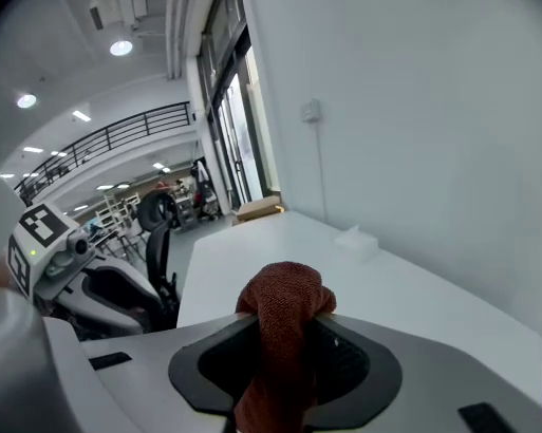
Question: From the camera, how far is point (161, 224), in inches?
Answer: Maybe 23.2 in.

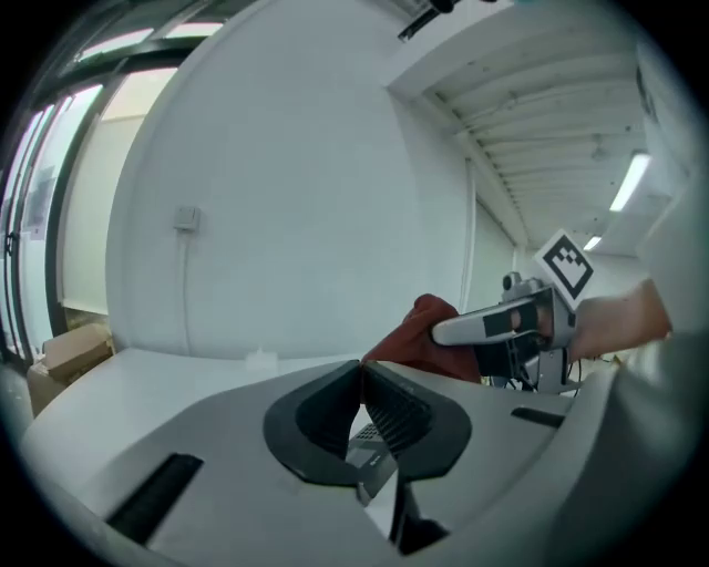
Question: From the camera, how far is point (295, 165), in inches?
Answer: Maybe 23.1 in.

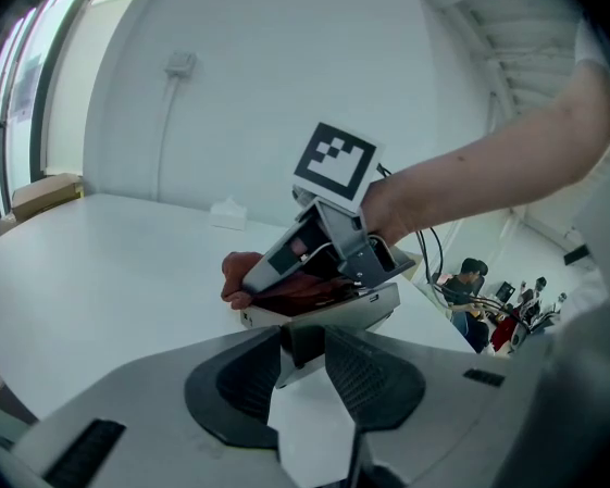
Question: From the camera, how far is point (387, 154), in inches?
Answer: Maybe 26.2 in.

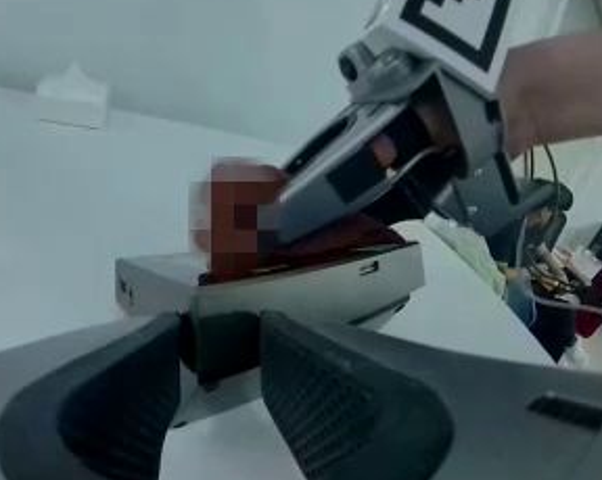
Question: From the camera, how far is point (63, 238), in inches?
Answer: Maybe 8.1 in.

